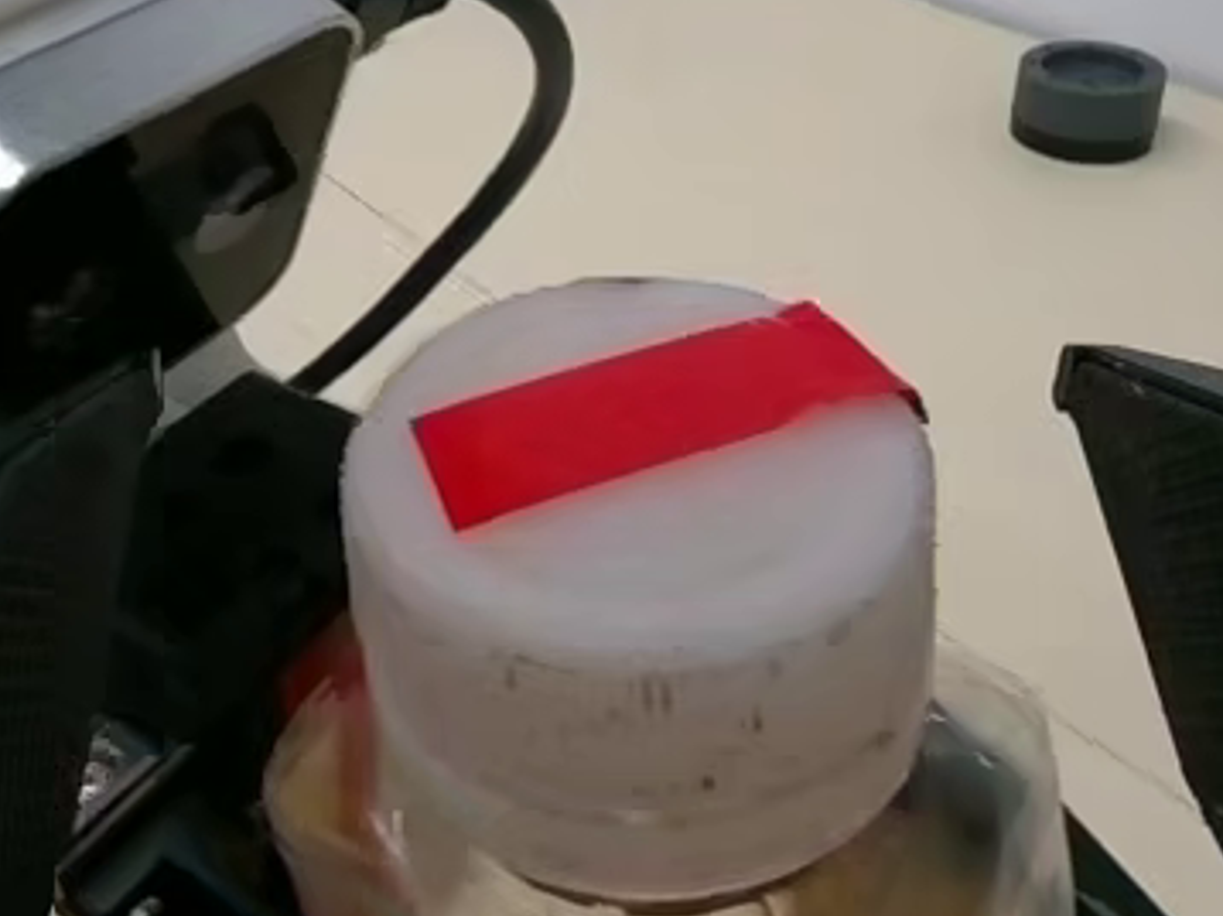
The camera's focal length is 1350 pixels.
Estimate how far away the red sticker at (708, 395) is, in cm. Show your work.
Actual size ≈ 3.3 cm
Endpoints: (425, 470), (871, 353)
Size in the image = √((871 − 425)² + (470 − 353)²) = 461 px
Depth = focal length × actual size / size in the image = 1350 × 3.3 / 461 = 9.7 cm
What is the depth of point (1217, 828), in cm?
8.3
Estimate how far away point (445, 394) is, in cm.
9.8
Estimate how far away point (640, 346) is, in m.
0.10
